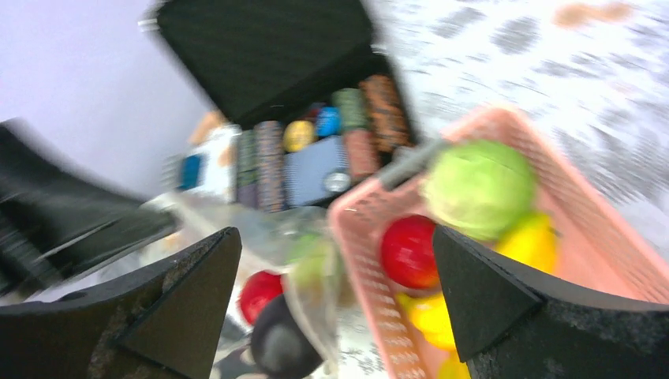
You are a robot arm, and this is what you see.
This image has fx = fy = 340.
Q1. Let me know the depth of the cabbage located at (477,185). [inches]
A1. 11.3in

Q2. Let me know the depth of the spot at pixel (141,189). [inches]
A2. 29.0in

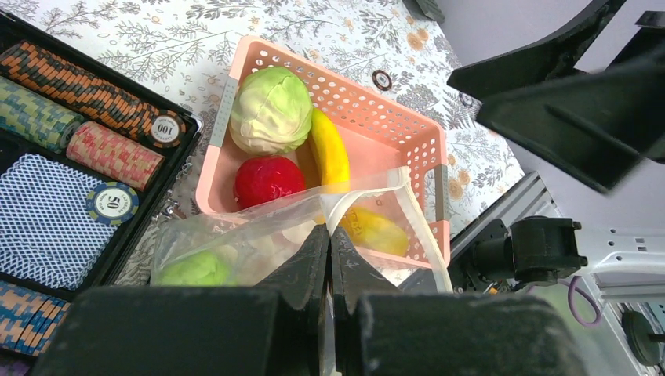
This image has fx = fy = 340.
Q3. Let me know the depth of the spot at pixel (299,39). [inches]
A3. 20.0in

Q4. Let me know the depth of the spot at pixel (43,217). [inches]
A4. 10.7in

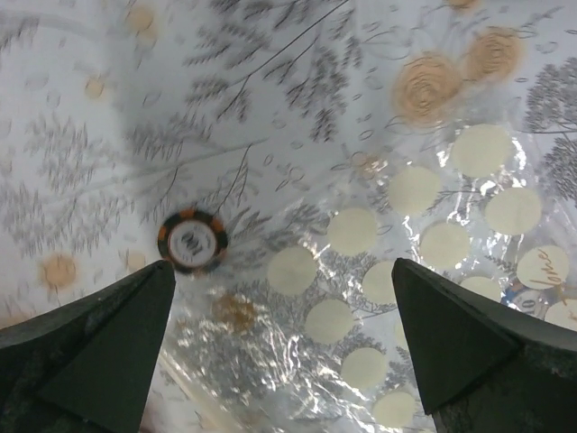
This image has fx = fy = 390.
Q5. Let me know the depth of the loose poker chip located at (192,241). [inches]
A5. 8.8in

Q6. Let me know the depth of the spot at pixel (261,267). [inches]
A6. 9.2in

